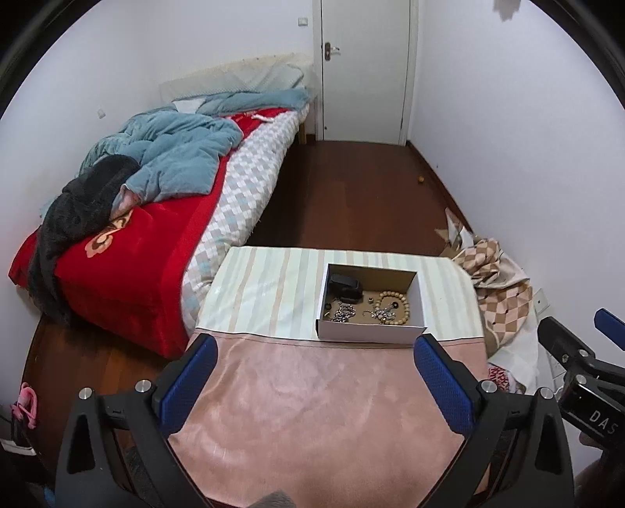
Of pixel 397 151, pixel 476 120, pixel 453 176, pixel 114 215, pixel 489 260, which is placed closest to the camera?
pixel 114 215

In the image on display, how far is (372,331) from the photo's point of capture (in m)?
0.370

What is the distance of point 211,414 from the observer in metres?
0.316

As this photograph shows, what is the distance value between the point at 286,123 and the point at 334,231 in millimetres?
704

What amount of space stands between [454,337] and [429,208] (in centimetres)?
125.8

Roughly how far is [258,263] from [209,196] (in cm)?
29.7

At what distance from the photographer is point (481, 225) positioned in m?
1.076

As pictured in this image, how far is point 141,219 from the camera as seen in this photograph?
58.3 centimetres

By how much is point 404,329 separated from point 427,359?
283mm

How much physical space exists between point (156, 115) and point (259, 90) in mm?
1133

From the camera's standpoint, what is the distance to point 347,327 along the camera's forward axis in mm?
367

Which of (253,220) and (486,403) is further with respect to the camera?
(253,220)

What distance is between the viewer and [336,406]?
1.097 ft

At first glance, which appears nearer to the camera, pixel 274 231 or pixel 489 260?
pixel 489 260

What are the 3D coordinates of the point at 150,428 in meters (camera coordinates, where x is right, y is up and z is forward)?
(-0.048, -0.048, 0.045)

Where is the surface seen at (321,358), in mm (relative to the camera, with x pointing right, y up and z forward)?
(12, -160, 392)

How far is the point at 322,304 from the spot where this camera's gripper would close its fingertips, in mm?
261

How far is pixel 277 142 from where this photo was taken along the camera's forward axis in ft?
3.464

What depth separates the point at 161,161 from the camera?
0.664m

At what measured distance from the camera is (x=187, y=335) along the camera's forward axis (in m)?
0.481

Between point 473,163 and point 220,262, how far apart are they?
139.0cm

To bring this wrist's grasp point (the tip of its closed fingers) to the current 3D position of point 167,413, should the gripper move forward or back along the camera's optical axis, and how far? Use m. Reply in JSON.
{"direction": "back", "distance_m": 0.072}

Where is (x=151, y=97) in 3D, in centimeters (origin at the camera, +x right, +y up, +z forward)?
(-169.9, 174.7, 159.4)

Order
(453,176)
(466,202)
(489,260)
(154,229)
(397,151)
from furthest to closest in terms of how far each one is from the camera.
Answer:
(397,151) > (453,176) > (466,202) > (489,260) > (154,229)

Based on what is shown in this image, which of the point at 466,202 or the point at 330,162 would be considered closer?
the point at 466,202

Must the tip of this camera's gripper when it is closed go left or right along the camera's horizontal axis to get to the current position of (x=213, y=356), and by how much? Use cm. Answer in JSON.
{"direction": "left", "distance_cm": 4.9}

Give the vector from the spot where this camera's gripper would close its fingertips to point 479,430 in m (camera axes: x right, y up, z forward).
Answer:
(0.049, -0.014, -0.085)
